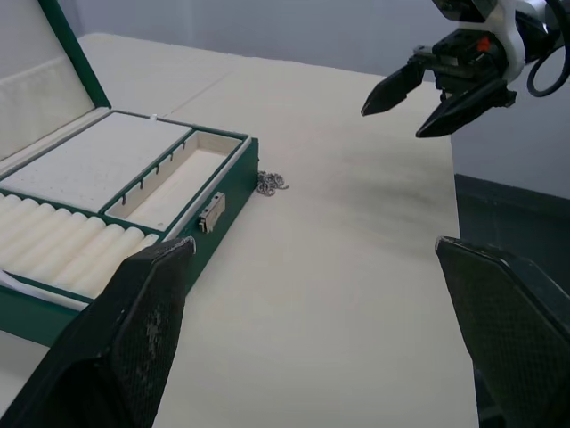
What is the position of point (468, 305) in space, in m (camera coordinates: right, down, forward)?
(0.045, 0.023, 0.085)

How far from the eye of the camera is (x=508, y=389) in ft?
0.23

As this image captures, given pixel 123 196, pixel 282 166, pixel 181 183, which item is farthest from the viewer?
pixel 282 166

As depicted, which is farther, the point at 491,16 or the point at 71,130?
the point at 71,130

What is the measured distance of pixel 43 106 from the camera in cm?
31.9

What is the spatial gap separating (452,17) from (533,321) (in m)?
0.29

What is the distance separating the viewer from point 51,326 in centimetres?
20.5

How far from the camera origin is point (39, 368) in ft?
0.18

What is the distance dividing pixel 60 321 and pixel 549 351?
0.23m

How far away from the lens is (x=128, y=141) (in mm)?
319

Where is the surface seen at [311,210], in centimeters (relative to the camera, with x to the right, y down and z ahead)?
(2.5, -0.3, 35.2)

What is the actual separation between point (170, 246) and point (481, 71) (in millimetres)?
285

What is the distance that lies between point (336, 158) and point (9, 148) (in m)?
0.33

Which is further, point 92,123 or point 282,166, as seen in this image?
point 282,166

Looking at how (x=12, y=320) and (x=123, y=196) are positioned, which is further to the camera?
(x=123, y=196)

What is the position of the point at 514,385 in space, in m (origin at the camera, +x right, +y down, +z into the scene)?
(0.046, 0.034, 0.069)

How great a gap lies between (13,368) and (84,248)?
86 millimetres

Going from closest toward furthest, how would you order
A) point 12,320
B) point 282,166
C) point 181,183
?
point 12,320 < point 181,183 < point 282,166

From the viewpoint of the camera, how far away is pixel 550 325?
6.0 cm

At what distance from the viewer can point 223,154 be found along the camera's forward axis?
35.1 cm

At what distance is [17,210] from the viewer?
0.786 ft

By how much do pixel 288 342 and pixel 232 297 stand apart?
0.187 ft

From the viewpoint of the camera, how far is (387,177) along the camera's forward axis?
0.40 m
